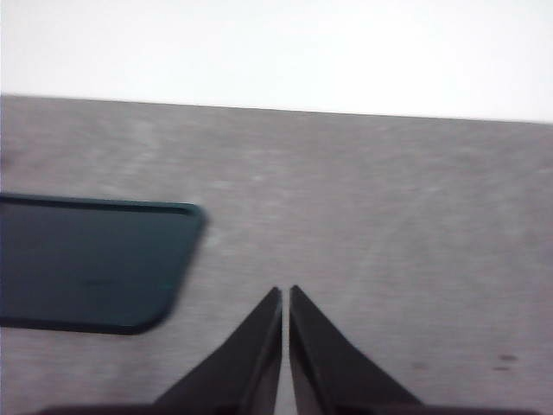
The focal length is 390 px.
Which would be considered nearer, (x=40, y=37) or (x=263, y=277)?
(x=263, y=277)

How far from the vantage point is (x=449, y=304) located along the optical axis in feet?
0.978

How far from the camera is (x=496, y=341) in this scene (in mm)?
269

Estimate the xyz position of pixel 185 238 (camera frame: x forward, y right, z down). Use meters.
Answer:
(0.354, -0.089, 0.029)

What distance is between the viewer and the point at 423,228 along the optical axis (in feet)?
1.266

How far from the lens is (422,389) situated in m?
0.237

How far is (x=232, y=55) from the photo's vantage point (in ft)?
2.157

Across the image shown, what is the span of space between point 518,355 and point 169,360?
22.9 cm

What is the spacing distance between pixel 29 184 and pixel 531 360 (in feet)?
1.631

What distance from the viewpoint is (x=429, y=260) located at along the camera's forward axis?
344mm

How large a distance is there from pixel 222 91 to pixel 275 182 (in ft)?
0.998

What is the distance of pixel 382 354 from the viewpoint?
25.7 cm

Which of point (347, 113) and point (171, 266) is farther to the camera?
point (347, 113)

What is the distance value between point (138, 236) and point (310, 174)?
8.59 inches

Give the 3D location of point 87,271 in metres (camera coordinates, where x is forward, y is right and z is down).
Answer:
(0.315, -0.157, 0.052)

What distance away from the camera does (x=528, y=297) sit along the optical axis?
0.308m

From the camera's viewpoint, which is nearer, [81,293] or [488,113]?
[81,293]

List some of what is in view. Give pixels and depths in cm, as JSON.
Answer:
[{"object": "dark tray", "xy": [87, 264], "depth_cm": 32.1}]
